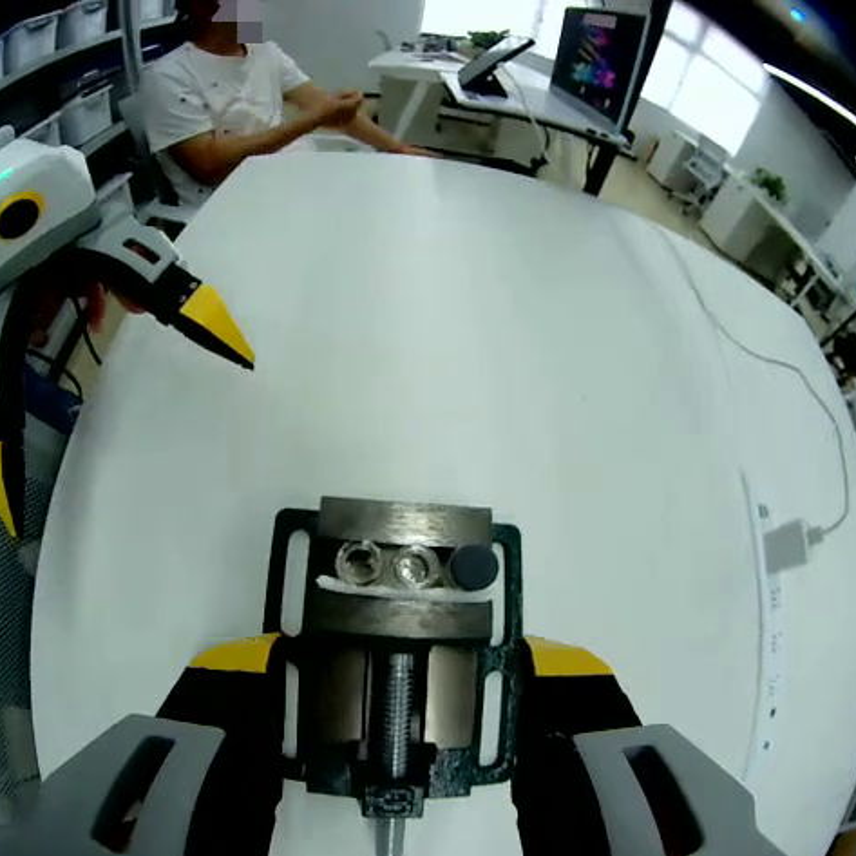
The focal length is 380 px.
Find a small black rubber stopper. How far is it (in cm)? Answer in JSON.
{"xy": [473, 561], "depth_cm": 14.1}
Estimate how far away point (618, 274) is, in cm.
33.7
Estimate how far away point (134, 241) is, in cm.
14.1
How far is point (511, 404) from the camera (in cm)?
24.9
